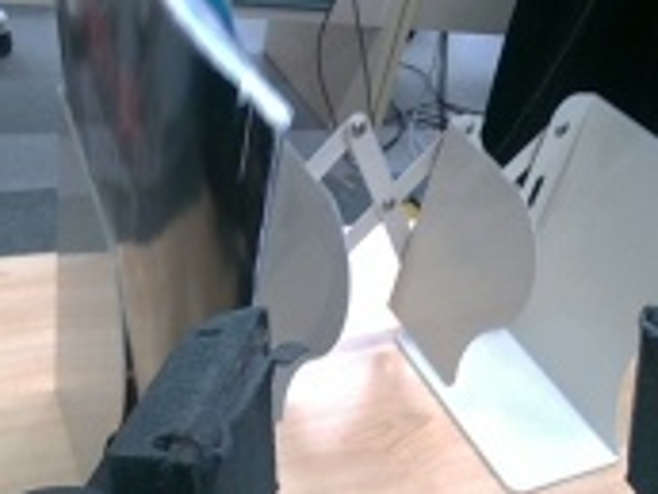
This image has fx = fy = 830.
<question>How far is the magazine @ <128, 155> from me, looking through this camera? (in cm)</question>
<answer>22.1</answer>
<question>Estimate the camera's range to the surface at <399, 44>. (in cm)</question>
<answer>189.0</answer>
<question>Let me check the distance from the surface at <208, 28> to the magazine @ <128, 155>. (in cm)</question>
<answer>7.7</answer>
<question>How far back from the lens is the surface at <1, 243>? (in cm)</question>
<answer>148.5</answer>
